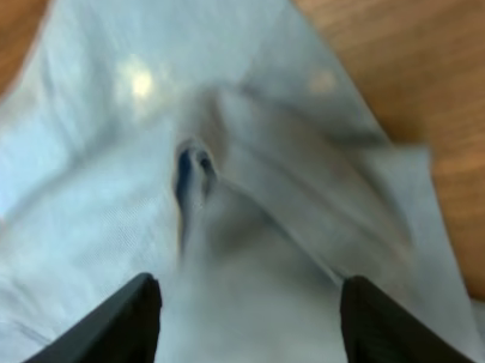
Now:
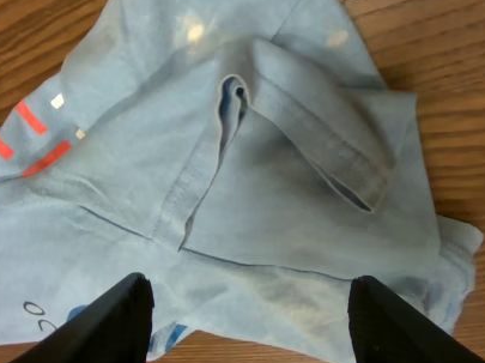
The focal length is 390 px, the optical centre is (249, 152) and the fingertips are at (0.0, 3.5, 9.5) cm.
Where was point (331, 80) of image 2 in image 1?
[319, 137]
